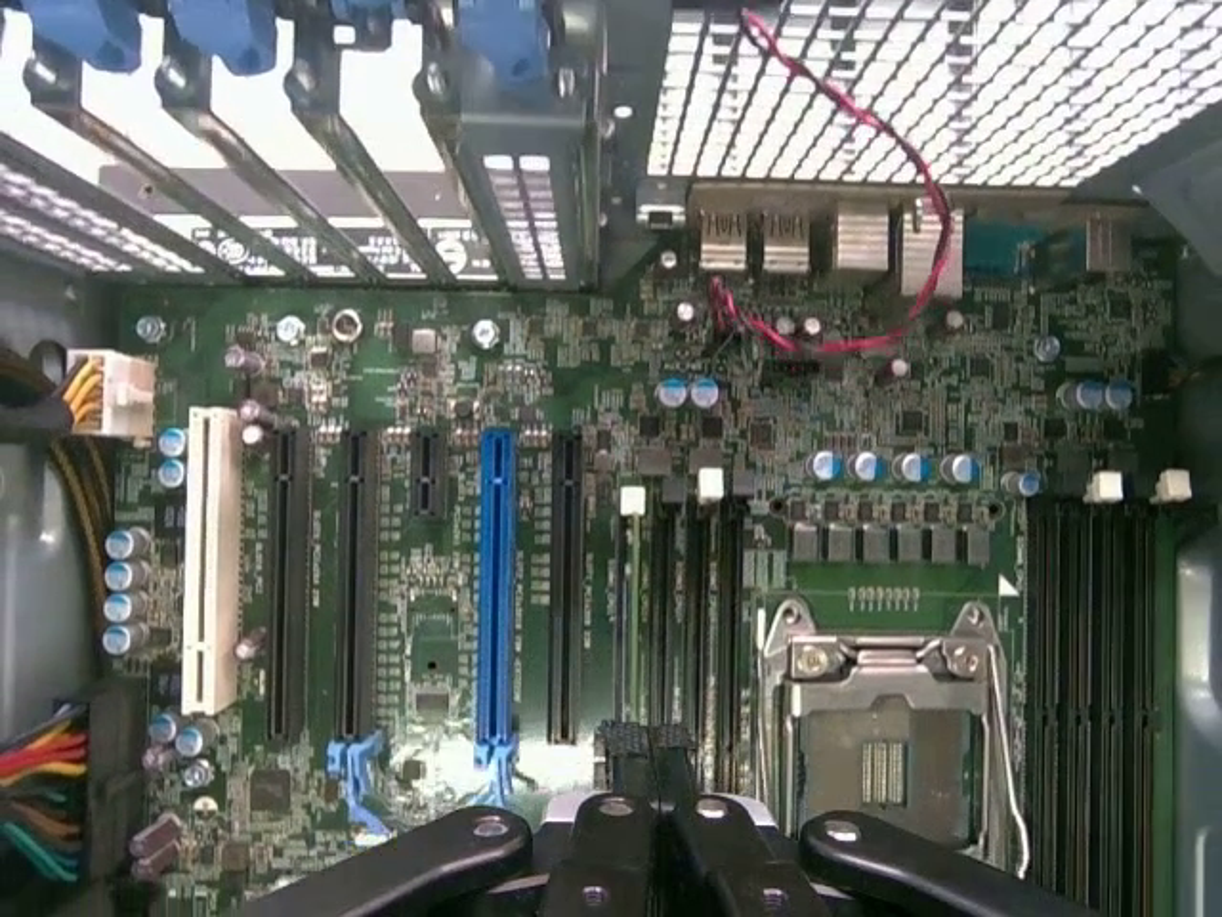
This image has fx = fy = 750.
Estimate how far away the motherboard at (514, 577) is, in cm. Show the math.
Actual size ≈ 26.9 cm
Opposite edges: (130, 598), (1028, 550)
Size in the image = √((1028 − 130)² + (598 − 550)²) = 899 px
Depth = focal length × actual size / size in the image = 750 × 26.9 / 899 = 22.4 cm
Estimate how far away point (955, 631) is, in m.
0.23
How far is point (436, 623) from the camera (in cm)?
22.5
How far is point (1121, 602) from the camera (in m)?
0.23
